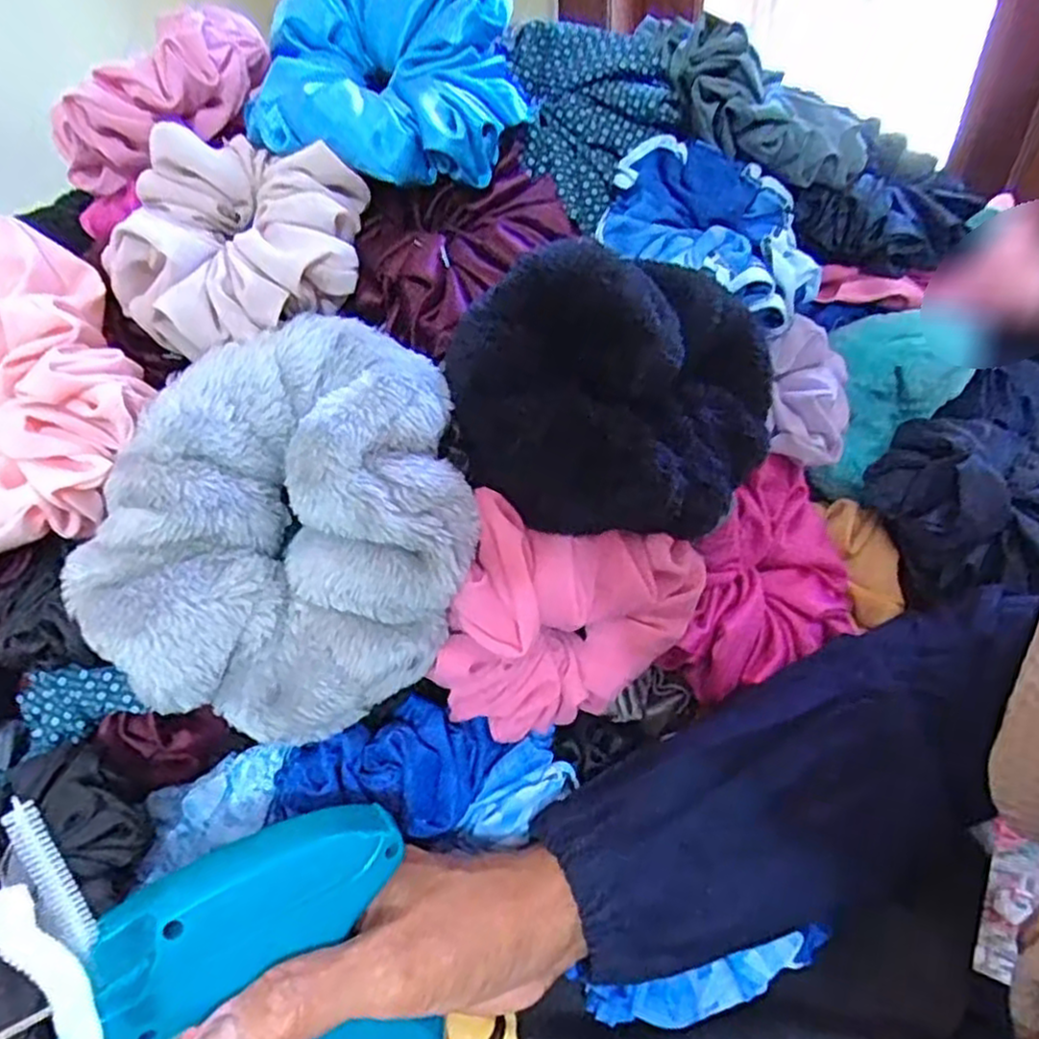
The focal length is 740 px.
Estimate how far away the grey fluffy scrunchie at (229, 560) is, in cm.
25.8
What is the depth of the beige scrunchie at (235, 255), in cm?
28.6
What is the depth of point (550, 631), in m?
0.277
